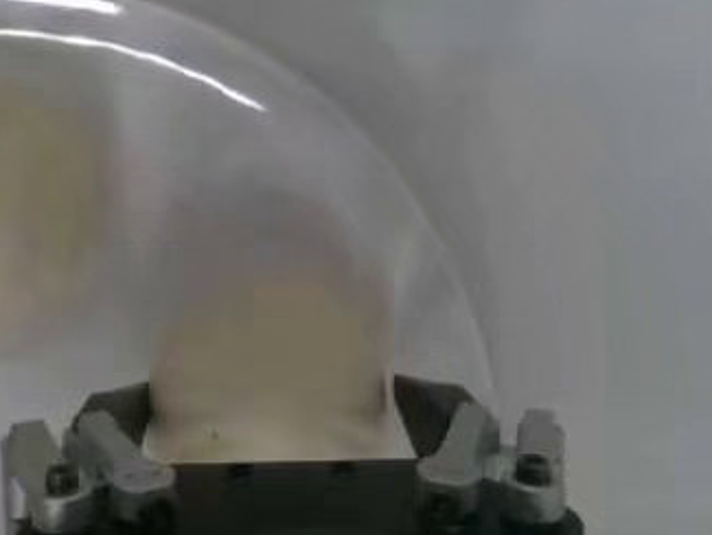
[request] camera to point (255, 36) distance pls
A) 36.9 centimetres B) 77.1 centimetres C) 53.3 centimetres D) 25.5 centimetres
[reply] D)
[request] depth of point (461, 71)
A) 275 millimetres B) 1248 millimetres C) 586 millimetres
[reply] A)
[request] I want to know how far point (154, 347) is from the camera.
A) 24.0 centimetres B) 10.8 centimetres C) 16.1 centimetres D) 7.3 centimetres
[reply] A)
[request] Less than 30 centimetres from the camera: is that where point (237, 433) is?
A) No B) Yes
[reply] B)
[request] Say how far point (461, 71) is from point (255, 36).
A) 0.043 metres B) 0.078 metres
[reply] B)
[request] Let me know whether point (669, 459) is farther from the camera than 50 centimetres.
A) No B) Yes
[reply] A)
